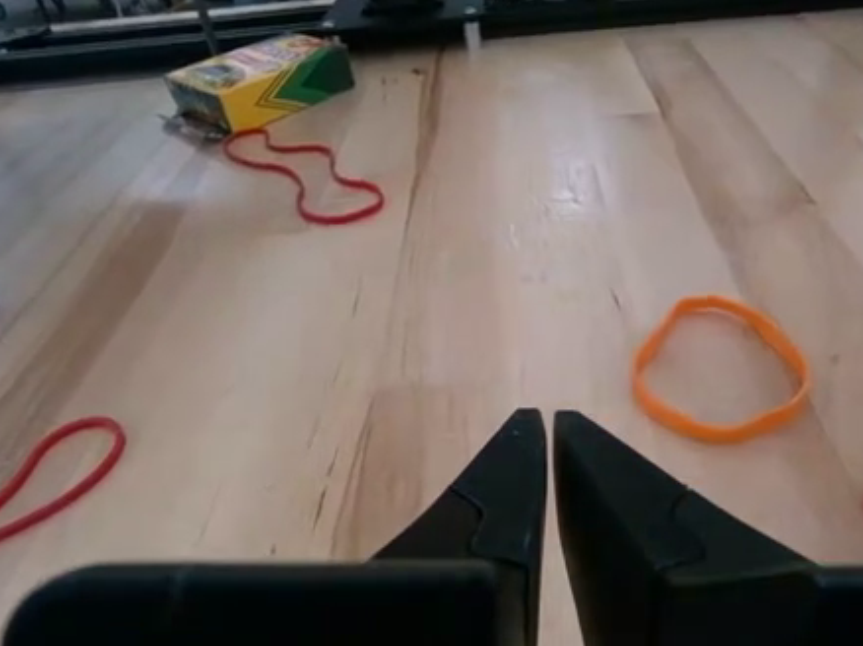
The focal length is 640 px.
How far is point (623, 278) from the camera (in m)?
0.252
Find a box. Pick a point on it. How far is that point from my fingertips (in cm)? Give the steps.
Where the fingertips would meet: at (551, 443), depth ≈ 11.0 cm
Box: at (274, 77), depth ≈ 39.7 cm
Ahead = object depth - fingertip depth = 39.7 - 11.0 = 28.7 cm
Right of the fingertips ≈ -14.6 cm
Down from the fingertips ≈ -17.8 cm
Distance = √(ahead² + right² + down²) = √(28.7² + (-14.6)² + (-17.8)²) = 36.8 cm
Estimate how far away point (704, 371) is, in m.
0.210
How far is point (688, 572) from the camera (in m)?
0.056
